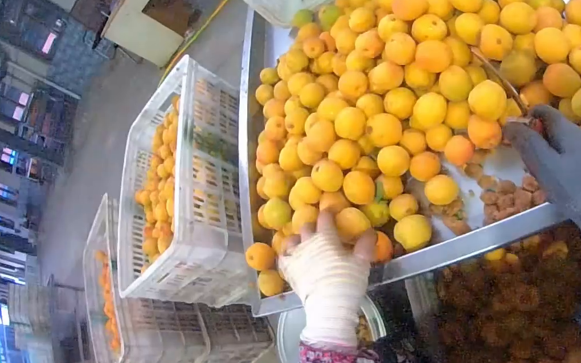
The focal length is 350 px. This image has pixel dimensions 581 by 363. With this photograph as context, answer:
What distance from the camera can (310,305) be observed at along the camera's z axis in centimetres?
35.2

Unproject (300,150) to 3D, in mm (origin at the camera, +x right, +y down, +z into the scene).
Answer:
(15, -44, 504)

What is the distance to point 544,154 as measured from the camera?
0.676 ft

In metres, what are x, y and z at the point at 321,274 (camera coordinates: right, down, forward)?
(0.030, 0.098, 0.361)

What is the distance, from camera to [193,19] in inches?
92.34

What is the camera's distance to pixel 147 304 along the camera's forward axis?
2.733 feet

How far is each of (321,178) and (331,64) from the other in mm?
220

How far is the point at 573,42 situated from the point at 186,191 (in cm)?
64.0

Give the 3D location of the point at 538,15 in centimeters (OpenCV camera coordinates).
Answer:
(28.0, -20.8, 30.5)

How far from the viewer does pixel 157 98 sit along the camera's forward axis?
0.90 metres

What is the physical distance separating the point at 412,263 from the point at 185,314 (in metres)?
0.72

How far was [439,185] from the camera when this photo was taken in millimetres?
402

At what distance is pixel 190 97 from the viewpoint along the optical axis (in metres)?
0.75

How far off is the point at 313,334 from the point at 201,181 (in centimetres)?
44.3

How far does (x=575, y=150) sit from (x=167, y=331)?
36.10 inches

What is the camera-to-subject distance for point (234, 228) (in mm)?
691

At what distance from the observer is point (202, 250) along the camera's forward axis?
24.74 inches
